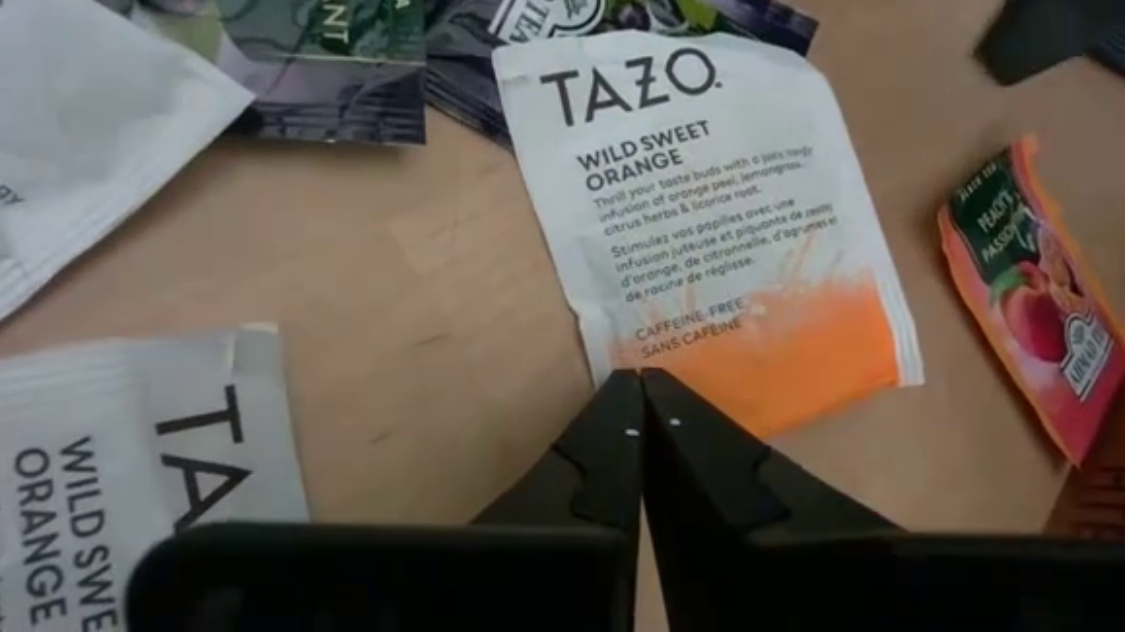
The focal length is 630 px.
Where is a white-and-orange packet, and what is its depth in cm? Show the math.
Pixel: (710, 205)
Edges: (645, 33), (779, 431)
Apparent size = sqrt((779 - 645)^2 + (431 - 33)^2) = 420 px
Real size ≈ 7.8 cm
Depth = focal length * real size / apparent size = 630 * 7.8 / 420 = 11.7 cm
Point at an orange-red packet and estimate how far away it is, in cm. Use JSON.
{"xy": [1024, 302], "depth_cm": 16.6}
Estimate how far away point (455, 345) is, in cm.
9.6
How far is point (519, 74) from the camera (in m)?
0.111
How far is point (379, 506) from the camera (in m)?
0.086
